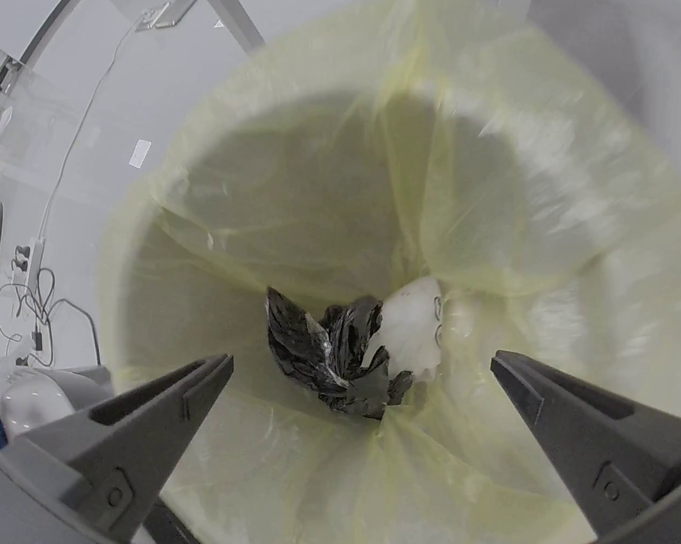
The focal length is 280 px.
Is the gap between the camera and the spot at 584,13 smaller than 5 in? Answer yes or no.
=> no
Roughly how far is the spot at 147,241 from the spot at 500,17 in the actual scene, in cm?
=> The spot at 500,17 lies at a distance from the spot at 147,241 of about 18.8 cm.
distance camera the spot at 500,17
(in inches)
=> The range from the camera to the spot at 500,17 is 2.7 in.
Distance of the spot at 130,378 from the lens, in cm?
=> Seen from the camera, the spot at 130,378 lies at a depth of 12.1 cm.
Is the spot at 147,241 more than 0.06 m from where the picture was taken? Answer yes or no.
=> yes
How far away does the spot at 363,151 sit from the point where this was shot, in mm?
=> The distance between the lens and the spot at 363,151 is 120 mm.
